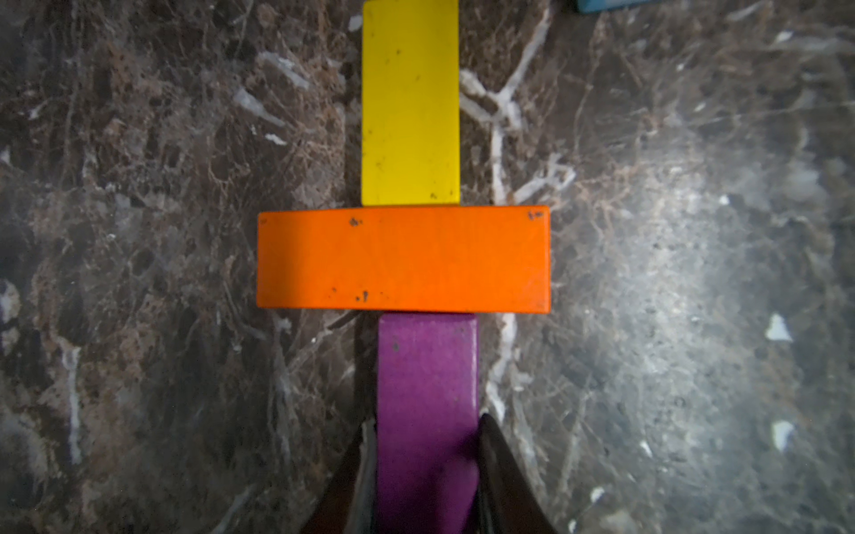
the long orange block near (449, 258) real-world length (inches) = 3.5
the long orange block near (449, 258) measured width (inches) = 1.1
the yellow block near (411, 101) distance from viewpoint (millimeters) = 90
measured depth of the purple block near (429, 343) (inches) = 3.4
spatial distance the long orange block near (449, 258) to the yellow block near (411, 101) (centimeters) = 4.6
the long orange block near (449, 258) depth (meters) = 0.087
